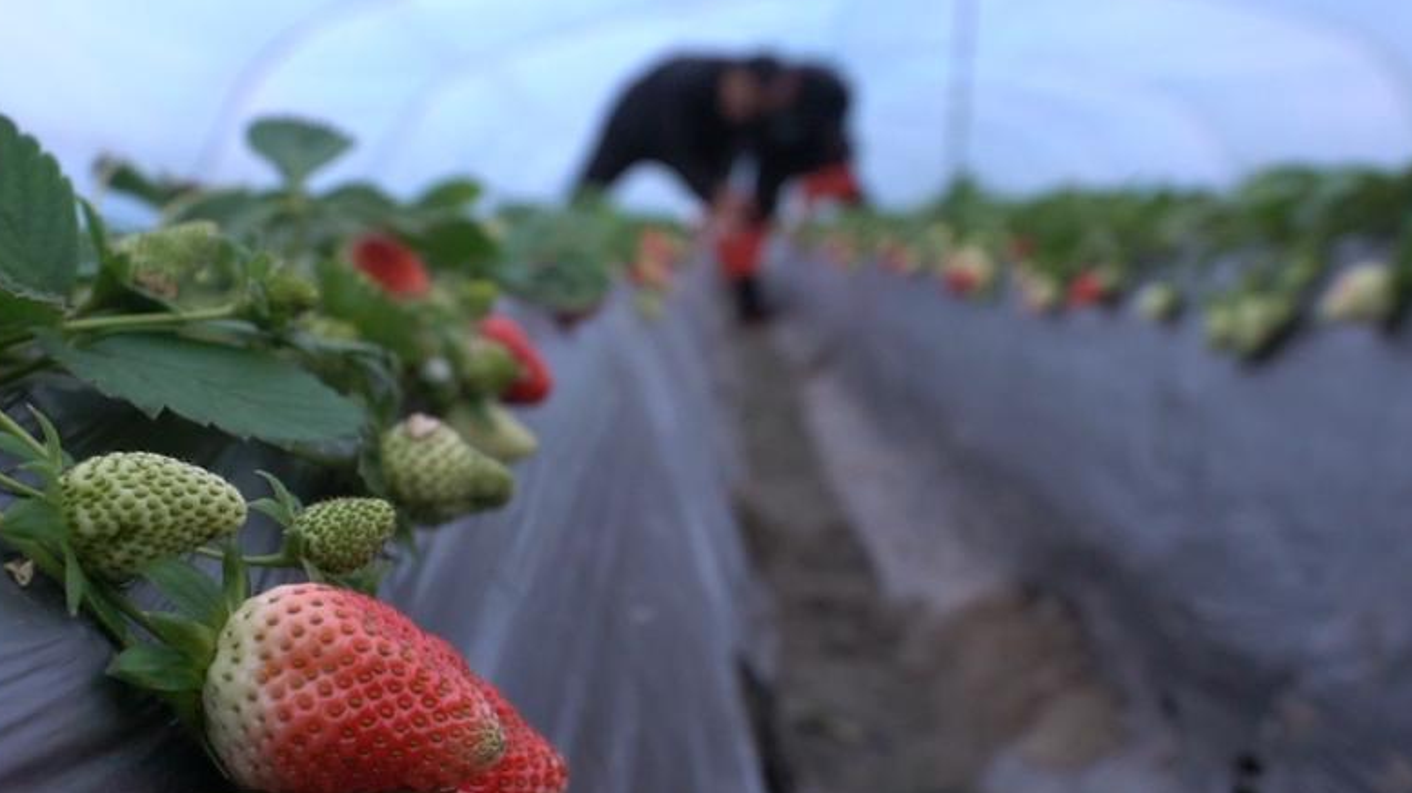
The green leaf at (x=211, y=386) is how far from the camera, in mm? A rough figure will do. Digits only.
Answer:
264
